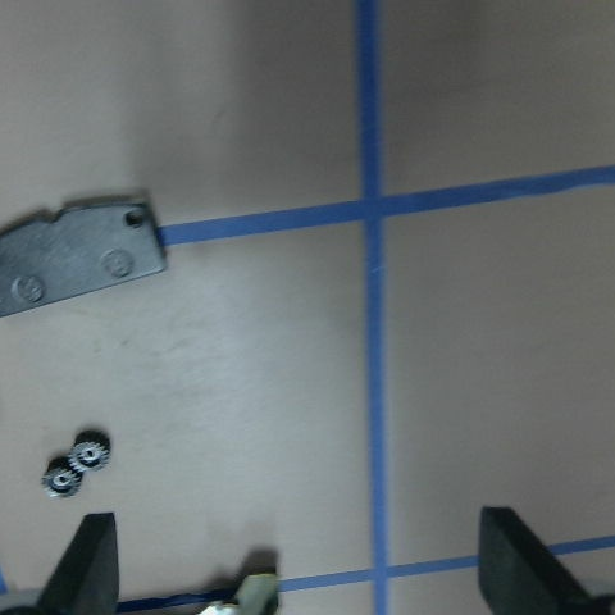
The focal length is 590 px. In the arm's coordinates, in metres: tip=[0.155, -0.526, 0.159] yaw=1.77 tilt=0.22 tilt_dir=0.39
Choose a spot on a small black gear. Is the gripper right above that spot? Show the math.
Small black gear: pixel (89, 455)
Where the gripper would land: (259, 319)
Gap right in the picture ~ -0.096 m
Gap up in the picture ~ -0.077 m
Picture right, in the arm's axes = (cos(yaw), sin(yaw)) = (cos(1.77), sin(1.77)) = (-0.198, 0.980)
Picture up, in the arm's axes = (-sin(yaw), cos(yaw)) = (-0.980, -0.198)
Move = gap right * picture right + gap up * picture up = -0.096 * (-0.198, 0.980) + (-0.077) * (-0.980, -0.198) = (0.094, -0.079) m
Target = tip + move = (0.155, -0.526) + (0.094, -0.079) = (0.249, -0.605) m
Length of the move = sqrt(0.094**2 + (-0.079)**2) = 0.123 m
Lined up (within 0.02 m)? 0.123 >= 0.02, so no
